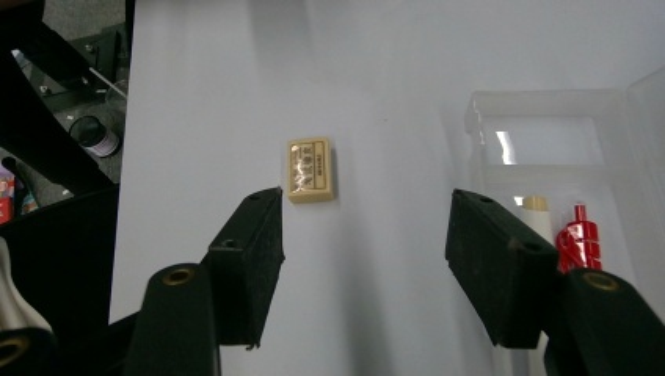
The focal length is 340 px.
how wide would u say the eraser is
Roughly is fine. 1 inch.
Distance of the eraser from the lens? Roughly is fine. 7 inches.
